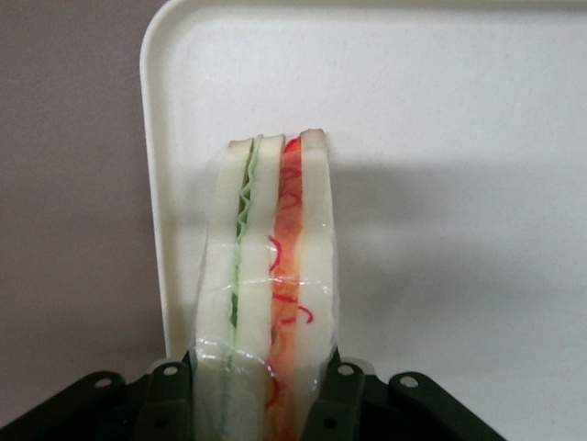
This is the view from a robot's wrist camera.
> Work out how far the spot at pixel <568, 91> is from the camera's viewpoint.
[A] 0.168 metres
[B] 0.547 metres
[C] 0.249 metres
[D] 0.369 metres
[A] 0.168 metres
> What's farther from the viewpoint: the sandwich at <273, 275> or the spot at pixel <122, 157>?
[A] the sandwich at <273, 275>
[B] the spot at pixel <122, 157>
[B] the spot at pixel <122, 157>
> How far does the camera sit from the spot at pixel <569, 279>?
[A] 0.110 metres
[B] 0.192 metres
[B] 0.192 metres
